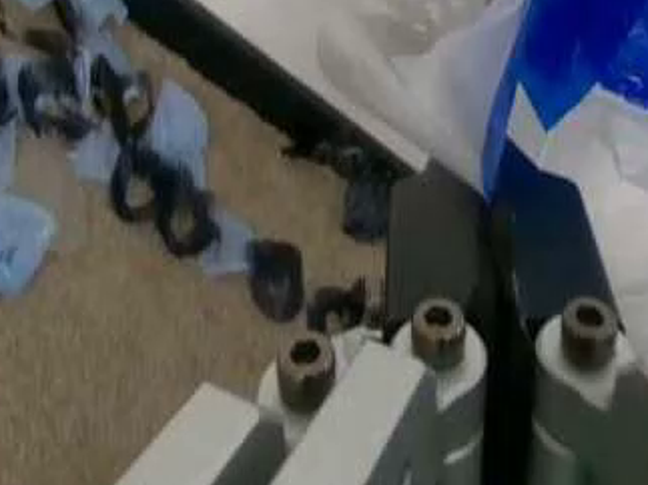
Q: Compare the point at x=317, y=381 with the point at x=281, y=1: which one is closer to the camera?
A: point at x=317, y=381
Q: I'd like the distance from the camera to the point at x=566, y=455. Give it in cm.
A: 8.6
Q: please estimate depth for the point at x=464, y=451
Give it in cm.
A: 8.9
